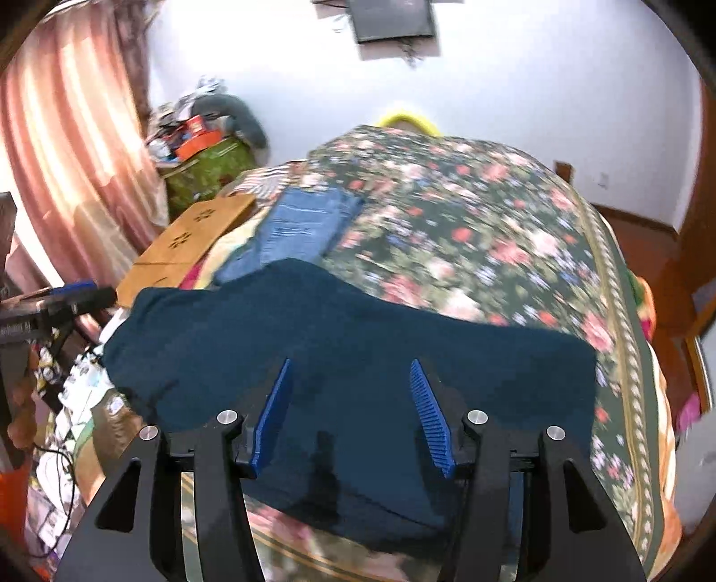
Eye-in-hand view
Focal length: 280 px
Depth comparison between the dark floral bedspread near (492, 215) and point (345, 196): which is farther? point (345, 196)
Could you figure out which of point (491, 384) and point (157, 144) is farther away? point (157, 144)
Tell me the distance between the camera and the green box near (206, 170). 50.8 inches
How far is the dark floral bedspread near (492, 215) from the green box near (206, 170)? 59.0 inches
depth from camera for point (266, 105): 53.1 inches
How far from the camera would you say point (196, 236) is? 27.9 inches
